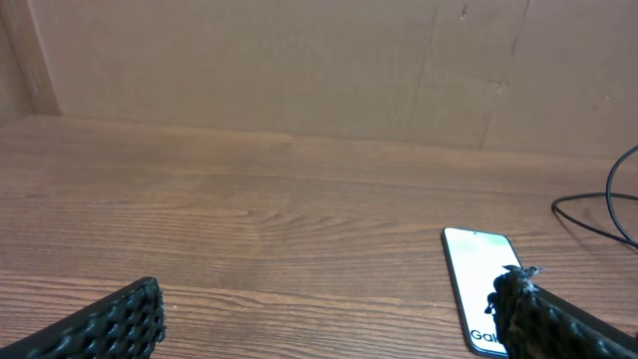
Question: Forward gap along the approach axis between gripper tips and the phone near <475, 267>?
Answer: 19.0 cm.

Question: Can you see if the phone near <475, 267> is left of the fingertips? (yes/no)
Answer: No.

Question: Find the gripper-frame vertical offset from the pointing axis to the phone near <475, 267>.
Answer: 15.7 cm down.

